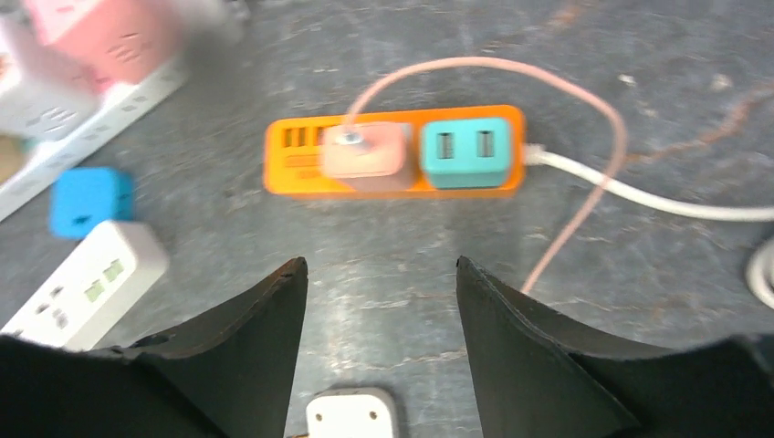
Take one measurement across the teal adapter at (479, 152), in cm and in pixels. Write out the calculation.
Actual size ≈ 4.2 cm
Endpoints: (420, 154), (513, 151)
Size in pixels = √((513 - 420)² + (154 - 151)²) = 93 px
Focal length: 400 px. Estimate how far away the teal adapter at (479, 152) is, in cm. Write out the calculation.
Distance from the camera = focal length × actual size / size in pixels = 400 × 4.2 / 93 = 18.1 cm
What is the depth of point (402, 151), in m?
0.19
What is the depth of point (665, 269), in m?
0.22
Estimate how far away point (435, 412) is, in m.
0.24
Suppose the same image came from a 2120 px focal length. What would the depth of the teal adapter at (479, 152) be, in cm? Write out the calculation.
Distance from the camera = focal length × actual size / size in pixels = 2120 × 4.2 / 93 = 95.7 cm
